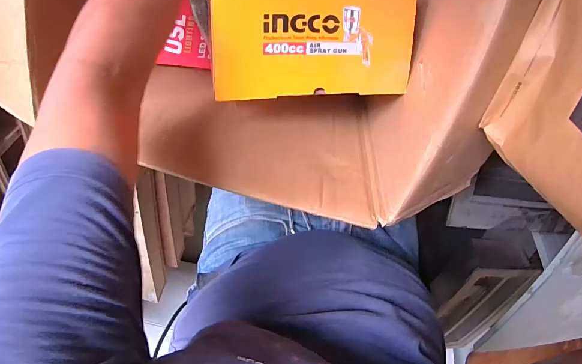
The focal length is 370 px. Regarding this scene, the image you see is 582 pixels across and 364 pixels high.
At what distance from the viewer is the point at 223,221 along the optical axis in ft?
1.78

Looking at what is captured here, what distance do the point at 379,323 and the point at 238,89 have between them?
25.5 centimetres

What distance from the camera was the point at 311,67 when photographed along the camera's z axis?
1.165 feet

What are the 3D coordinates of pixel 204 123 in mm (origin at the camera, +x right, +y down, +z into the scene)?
(-98, -66, 408)

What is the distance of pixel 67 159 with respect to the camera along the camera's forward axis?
17.4cm

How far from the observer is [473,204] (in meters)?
0.92

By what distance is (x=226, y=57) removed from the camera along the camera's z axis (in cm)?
33.0

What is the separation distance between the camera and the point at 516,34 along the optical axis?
9.89 inches

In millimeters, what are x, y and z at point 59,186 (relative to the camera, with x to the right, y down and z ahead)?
(-119, 5, 163)

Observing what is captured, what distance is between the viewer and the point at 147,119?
15.34 inches

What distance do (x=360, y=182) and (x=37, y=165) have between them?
0.33 meters

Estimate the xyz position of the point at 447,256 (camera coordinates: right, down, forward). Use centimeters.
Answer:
(78.8, 38.4, 171.0)

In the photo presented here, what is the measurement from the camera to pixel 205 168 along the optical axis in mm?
359

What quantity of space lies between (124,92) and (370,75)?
9.91 inches

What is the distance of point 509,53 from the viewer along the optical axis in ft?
0.87
